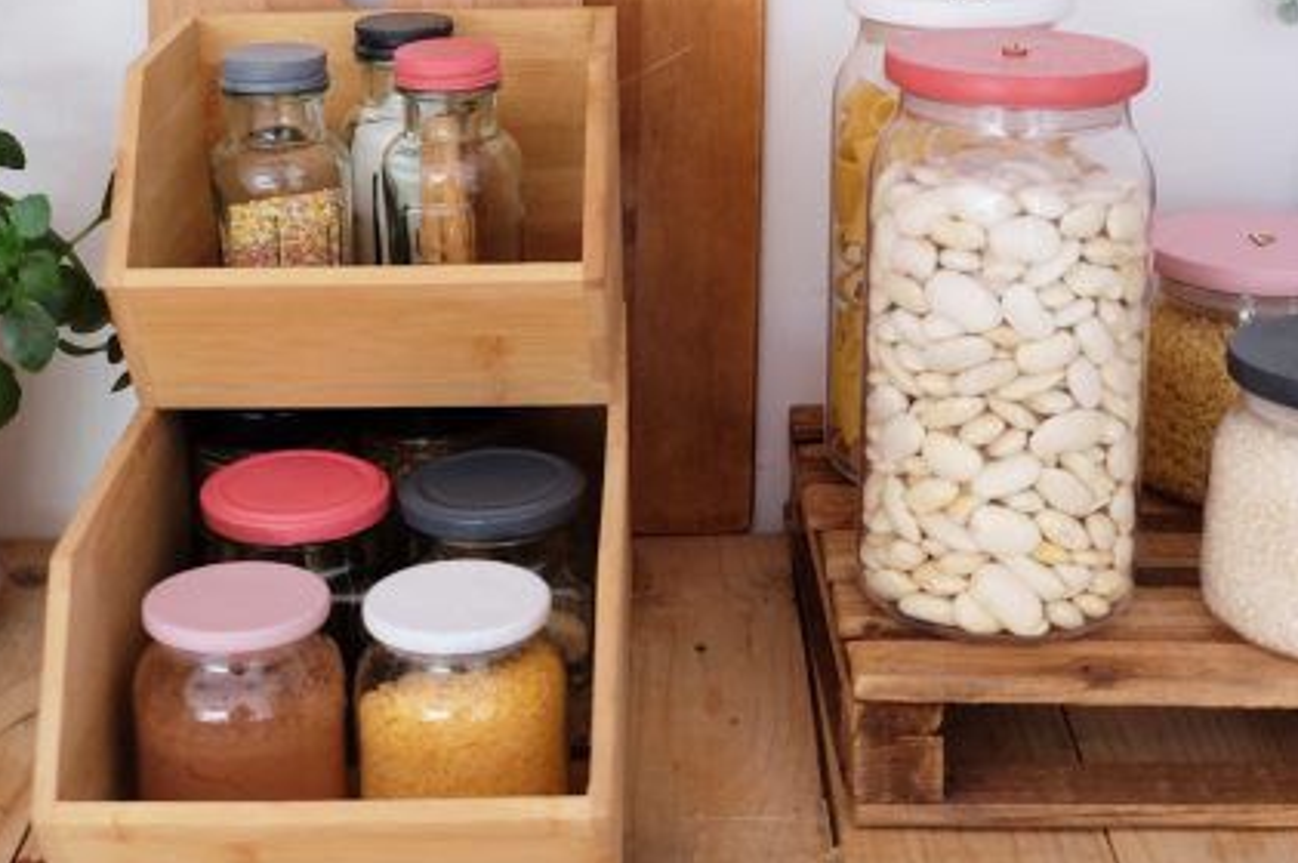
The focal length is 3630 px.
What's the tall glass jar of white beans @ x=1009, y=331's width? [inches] 4.2
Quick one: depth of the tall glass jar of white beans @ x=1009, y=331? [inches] 53.9
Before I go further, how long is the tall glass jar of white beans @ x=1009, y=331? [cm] 23.0
